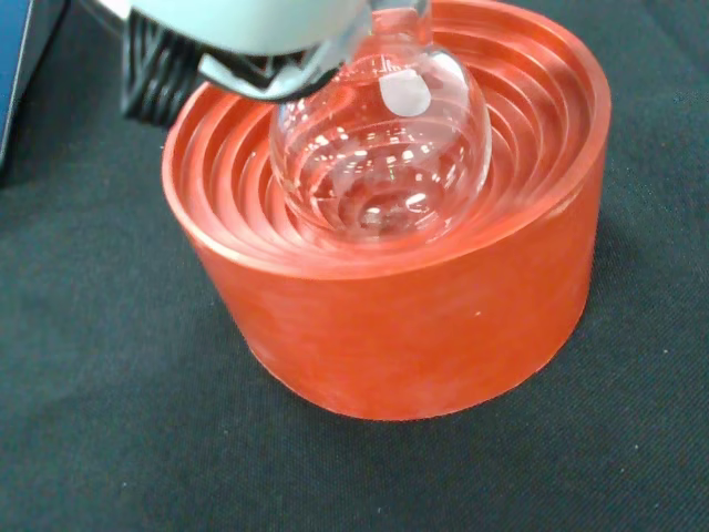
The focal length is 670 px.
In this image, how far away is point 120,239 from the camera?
0.687 ft

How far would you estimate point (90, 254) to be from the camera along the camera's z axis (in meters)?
0.207

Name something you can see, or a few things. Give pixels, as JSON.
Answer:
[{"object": "red ribbed ring stand", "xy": [388, 321]}, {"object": "clear round-bottom flask", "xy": [382, 145]}]

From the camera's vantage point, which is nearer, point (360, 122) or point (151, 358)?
point (360, 122)

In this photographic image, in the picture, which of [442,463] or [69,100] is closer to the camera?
[442,463]

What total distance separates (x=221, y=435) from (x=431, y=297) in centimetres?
6.7

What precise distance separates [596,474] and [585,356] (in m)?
0.028

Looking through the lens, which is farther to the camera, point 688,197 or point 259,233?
point 688,197

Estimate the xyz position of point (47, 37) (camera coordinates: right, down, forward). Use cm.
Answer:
(-14.0, -10.4, 30.9)

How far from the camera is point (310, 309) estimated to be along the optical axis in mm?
124

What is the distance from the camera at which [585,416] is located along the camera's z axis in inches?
5.67

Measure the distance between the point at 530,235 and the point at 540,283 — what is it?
1.6cm

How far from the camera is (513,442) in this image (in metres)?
0.143

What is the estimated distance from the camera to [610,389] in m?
0.147

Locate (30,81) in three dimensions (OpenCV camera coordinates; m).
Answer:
(-0.138, -0.078, 0.288)

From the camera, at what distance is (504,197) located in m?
0.142

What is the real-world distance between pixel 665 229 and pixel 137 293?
0.468ft

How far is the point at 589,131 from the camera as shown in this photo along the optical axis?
12.9 cm
